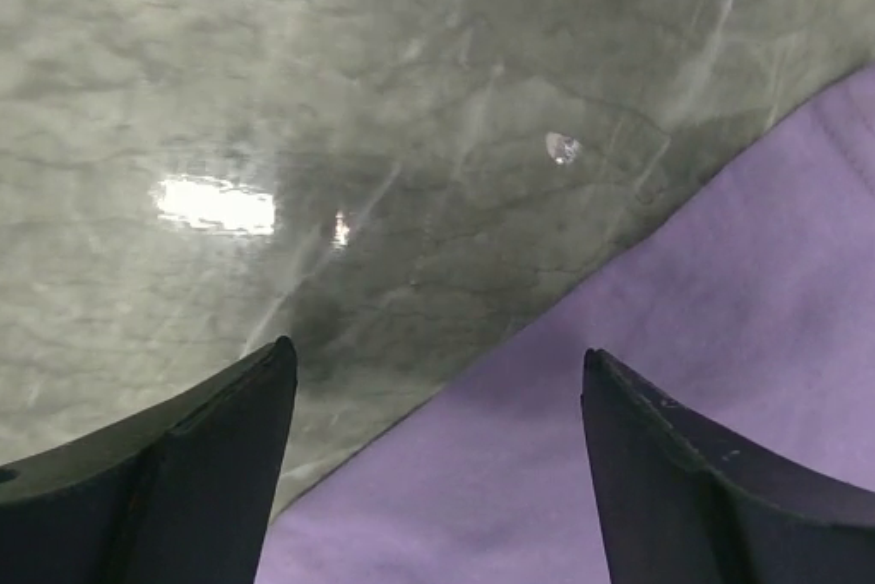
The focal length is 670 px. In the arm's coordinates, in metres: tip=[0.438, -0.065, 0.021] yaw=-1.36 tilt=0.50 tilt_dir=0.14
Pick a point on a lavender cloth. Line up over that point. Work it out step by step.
Lavender cloth: pixel (821, 303)
Where the gripper would land: (436, 346)
Gap right in the picture ≈ 0.088 m
Gap up in the picture ≈ 0.011 m
Picture right, in the arm's axes = (cos(yaw), sin(yaw)) = (cos(-1.36), sin(-1.36)) = (0.209, -0.978)
Picture up, in the arm's axes = (-sin(yaw), cos(yaw)) = (0.978, 0.209)
Move = gap right · picture right + gap up · picture up = 0.088 · (0.209, -0.978) + 0.011 · (0.978, 0.209) = (0.029, -0.084) m
Target = tip + move = (0.438, -0.065) + (0.029, -0.084) = (0.467, -0.149) m
Distance to move = √(0.029² + (-0.084)²) = 0.089 m
Lined up to begin with (within 0.02 m)? 0.089 ≥ 0.02, so no
